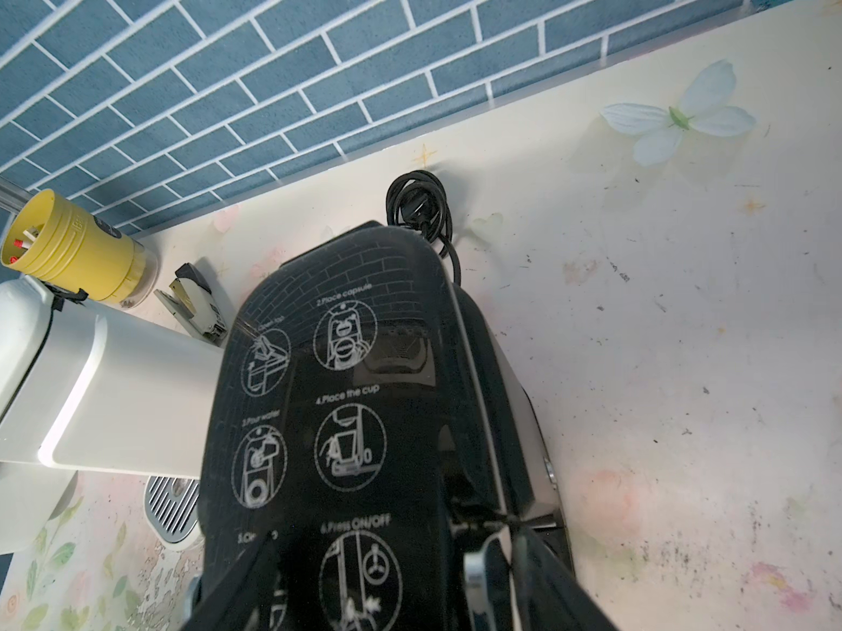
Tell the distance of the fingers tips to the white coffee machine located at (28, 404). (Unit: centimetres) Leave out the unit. 27.0
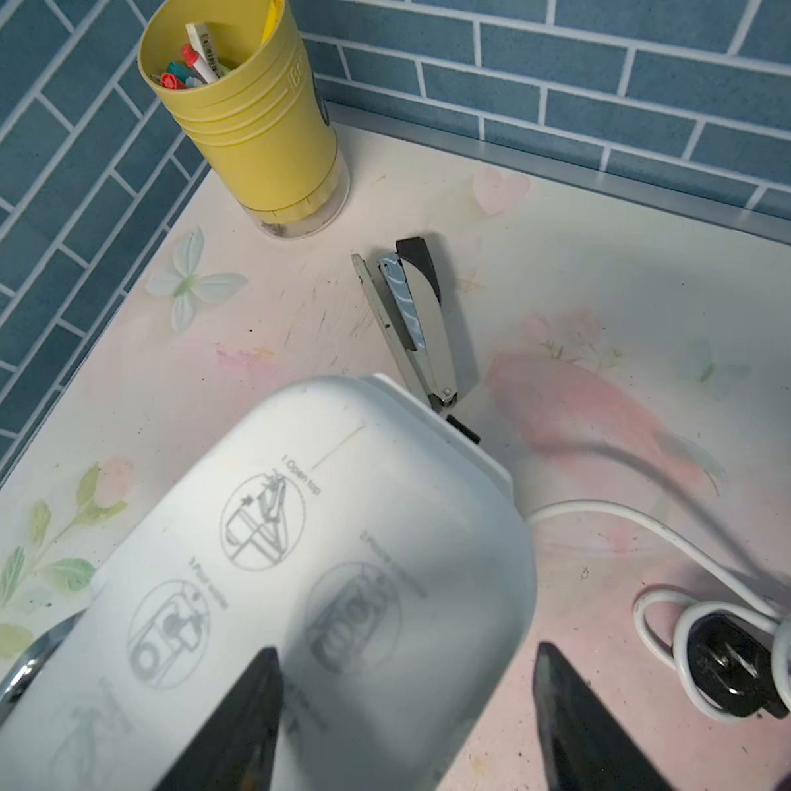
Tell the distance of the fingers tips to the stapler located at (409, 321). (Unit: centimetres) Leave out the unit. 30.0
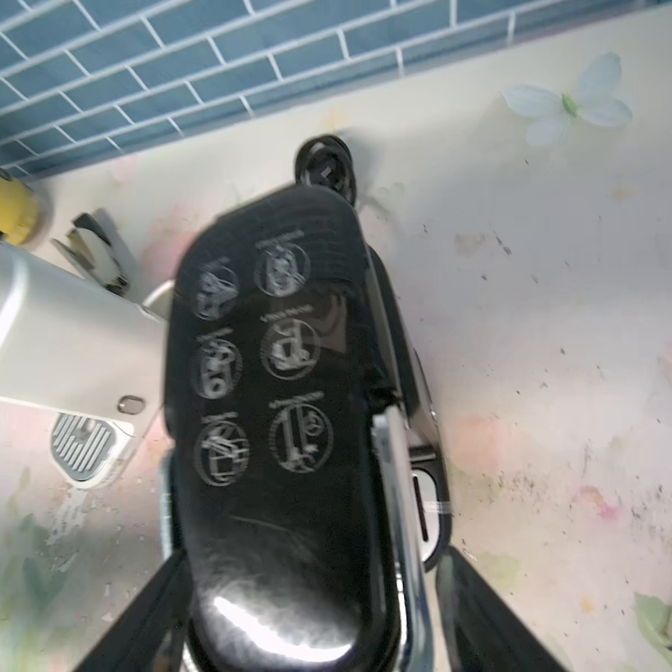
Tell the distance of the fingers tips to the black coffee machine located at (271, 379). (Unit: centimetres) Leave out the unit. 5.9
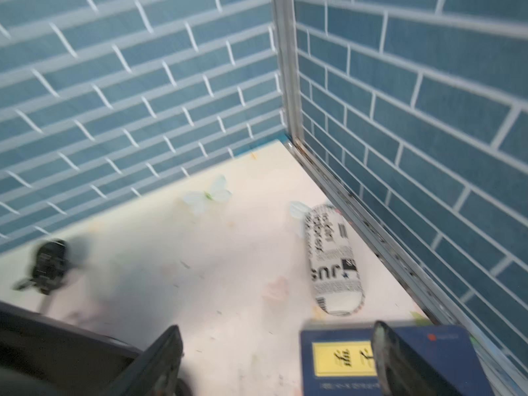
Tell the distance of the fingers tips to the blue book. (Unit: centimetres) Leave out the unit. 21.5
